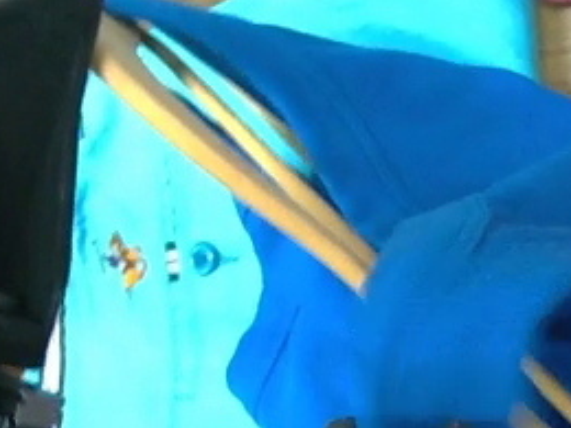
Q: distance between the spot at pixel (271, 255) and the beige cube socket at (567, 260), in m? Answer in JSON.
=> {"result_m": null}
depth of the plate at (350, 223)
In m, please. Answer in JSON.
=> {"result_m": null}
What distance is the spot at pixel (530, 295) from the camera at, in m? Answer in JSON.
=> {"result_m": 0.156}
